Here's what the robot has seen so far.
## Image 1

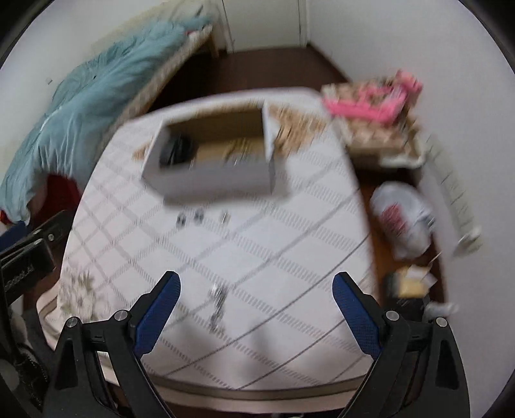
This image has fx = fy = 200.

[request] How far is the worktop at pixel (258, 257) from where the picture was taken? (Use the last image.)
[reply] roughly 242 mm
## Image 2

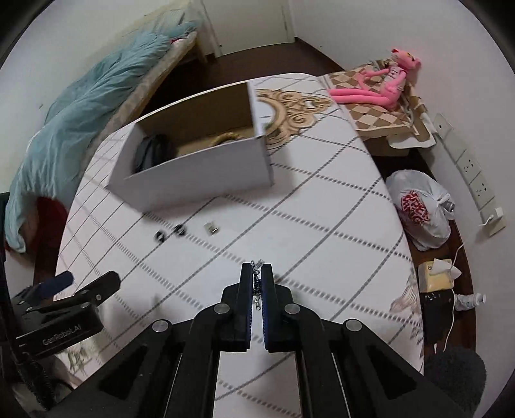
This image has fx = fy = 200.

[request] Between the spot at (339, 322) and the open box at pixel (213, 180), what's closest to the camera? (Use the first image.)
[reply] the spot at (339, 322)
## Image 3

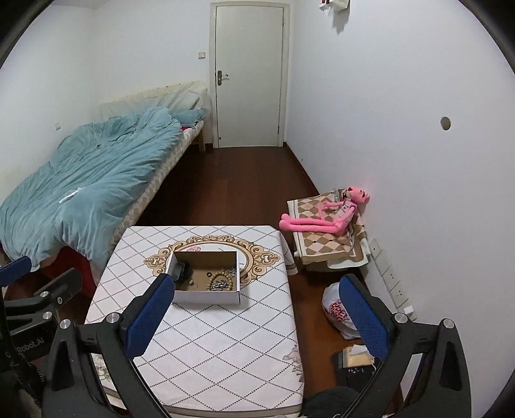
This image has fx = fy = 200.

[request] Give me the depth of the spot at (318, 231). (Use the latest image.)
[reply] roughly 985 mm
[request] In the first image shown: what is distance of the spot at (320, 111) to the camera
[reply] roughly 351 mm
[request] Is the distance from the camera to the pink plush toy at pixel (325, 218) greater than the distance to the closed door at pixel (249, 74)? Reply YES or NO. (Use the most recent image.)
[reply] NO
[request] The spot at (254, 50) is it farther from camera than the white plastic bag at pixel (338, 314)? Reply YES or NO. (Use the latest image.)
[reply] YES
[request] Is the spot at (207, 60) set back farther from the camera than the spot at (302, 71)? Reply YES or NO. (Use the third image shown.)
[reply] YES
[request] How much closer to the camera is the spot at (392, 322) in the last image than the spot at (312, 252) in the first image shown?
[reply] 175 mm
